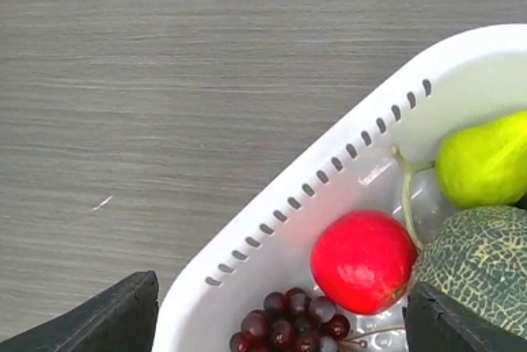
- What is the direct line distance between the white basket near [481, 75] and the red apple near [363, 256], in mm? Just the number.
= 142
